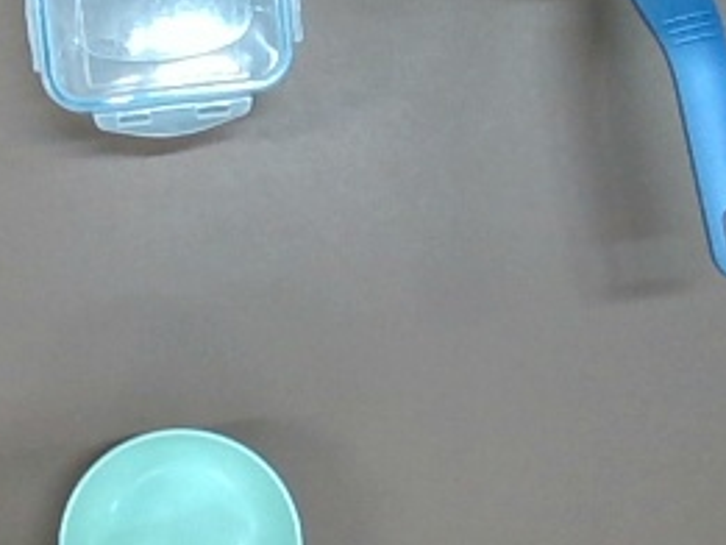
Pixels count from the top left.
In camera coordinates, the point at (240, 298) has a depth of 63.2 cm.
By my estimate, the point at (515, 474) is 66.2 cm from the camera.
The point at (593, 12) appears at a camera distance of 66.3 cm.
